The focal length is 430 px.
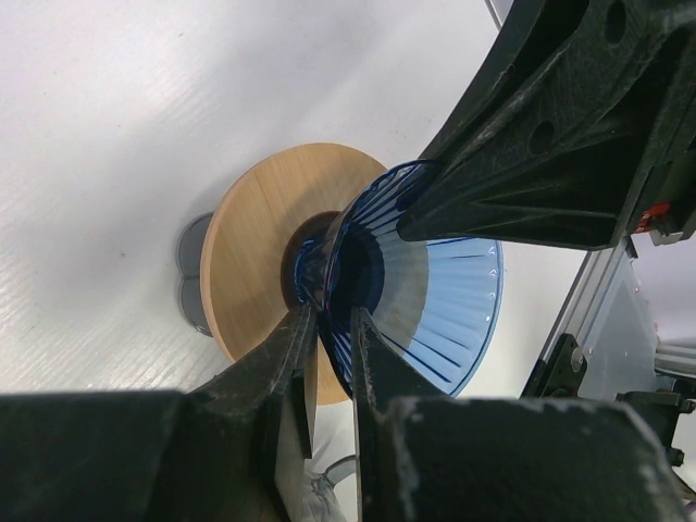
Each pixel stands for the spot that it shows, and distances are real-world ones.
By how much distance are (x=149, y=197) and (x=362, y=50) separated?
19.3 centimetres

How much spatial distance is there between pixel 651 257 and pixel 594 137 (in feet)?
2.05

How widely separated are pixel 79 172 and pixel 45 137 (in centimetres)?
2.1

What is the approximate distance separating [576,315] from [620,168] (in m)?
0.47

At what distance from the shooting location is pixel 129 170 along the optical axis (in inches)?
8.92

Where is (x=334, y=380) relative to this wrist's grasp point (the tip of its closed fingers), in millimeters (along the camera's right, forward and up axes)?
(-4, 44, -36)

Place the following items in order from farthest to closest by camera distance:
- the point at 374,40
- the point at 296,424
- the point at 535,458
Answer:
the point at 374,40 → the point at 296,424 → the point at 535,458

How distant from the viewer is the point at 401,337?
0.20 m

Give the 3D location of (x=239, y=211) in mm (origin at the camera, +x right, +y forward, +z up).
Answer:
(-44, 166, 21)

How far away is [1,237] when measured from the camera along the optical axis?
19.5 centimetres

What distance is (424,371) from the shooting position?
182 mm

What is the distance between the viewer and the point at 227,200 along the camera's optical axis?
16.4 centimetres

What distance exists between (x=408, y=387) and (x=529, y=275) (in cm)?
42.5

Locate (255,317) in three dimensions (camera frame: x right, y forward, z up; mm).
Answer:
(-39, 170, -21)

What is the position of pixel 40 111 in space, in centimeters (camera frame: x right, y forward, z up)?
(-15.1, 20.3, 7.4)

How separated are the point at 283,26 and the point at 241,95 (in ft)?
0.20

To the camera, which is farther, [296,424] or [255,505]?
[296,424]

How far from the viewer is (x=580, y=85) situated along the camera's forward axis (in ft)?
0.32

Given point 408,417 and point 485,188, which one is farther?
point 485,188

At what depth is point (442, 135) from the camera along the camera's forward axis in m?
0.15

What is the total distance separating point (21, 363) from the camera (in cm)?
20.0

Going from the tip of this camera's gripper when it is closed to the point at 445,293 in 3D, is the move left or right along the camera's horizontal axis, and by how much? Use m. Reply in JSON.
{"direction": "right", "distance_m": 0.046}

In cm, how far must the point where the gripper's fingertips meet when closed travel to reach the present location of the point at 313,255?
3.6

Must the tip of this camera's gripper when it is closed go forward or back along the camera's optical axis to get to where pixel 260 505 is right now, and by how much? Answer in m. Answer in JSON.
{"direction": "back", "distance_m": 0.082}

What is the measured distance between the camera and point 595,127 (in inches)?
4.03

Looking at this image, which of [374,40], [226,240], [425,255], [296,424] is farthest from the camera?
[374,40]

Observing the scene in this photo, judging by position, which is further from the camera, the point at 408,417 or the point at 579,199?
the point at 579,199
